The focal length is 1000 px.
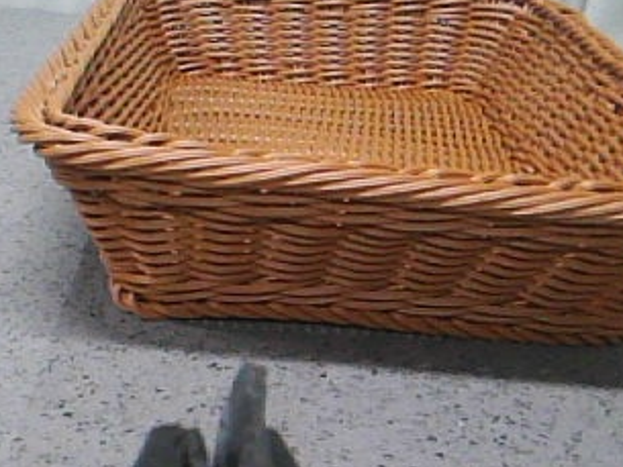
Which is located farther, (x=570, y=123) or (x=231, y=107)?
(x=231, y=107)

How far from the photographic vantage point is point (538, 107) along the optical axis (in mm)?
506

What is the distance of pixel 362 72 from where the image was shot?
23.15 inches

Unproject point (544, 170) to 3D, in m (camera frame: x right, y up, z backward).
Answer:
(0.104, 0.028, -0.462)

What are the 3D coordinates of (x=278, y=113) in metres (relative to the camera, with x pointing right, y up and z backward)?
(-0.017, 0.062, -0.519)

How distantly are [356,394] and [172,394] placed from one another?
5.4cm

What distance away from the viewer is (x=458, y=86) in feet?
1.942

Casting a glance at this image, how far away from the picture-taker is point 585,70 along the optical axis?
480 millimetres

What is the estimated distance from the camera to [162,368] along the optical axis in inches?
11.61

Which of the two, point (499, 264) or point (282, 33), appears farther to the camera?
point (282, 33)

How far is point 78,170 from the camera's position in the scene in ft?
0.901

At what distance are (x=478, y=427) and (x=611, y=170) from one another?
0.539 ft

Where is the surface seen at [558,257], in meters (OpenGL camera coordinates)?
(0.071, -0.007, -0.299)

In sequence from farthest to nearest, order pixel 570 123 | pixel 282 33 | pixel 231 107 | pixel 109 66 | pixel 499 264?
1. pixel 282 33
2. pixel 231 107
3. pixel 570 123
4. pixel 109 66
5. pixel 499 264

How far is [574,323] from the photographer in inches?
12.94

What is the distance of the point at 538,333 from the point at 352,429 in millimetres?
85

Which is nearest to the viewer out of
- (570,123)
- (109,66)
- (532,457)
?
(532,457)

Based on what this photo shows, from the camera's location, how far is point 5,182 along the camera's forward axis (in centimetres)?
41.9

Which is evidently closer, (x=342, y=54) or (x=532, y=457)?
(x=532, y=457)

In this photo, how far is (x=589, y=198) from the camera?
0.281 m

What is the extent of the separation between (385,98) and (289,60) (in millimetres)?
62

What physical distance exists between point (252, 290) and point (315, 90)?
272mm

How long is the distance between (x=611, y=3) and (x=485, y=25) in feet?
0.813
